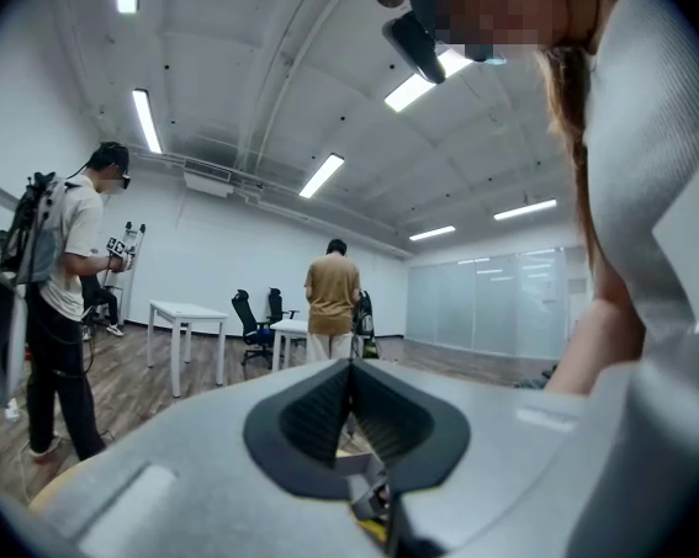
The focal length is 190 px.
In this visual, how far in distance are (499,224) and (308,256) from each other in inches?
175.88

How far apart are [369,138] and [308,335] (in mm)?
2825

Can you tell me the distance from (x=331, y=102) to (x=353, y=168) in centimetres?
137.9

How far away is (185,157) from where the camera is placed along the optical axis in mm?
1796

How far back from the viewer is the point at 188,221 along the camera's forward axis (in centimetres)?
253.7

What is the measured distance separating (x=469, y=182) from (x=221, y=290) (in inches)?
201.19

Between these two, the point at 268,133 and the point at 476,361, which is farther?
the point at 476,361

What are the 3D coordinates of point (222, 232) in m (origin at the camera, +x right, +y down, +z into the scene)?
(-2.311, -0.841, 2.899)

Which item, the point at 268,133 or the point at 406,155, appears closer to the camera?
the point at 268,133

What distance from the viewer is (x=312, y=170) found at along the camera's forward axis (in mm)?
3195

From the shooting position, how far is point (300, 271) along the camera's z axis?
3.718 metres

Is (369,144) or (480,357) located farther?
(480,357)

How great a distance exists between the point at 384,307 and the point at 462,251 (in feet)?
8.153

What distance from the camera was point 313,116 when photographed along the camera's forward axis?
1991 millimetres

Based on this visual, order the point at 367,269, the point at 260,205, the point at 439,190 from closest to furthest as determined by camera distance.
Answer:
the point at 260,205
the point at 439,190
the point at 367,269

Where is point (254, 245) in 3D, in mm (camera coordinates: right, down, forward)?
(-1794, -623, 3226)

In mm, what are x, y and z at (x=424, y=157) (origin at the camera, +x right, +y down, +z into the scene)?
(1280, -2018, 2644)

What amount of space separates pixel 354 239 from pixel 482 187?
3062mm

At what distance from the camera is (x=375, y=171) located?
317.4cm

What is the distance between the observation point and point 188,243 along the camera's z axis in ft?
8.350

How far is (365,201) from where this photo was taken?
13.752 feet

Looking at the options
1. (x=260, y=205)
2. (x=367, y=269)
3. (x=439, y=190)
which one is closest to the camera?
(x=260, y=205)

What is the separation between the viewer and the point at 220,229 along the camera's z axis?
113.21 inches
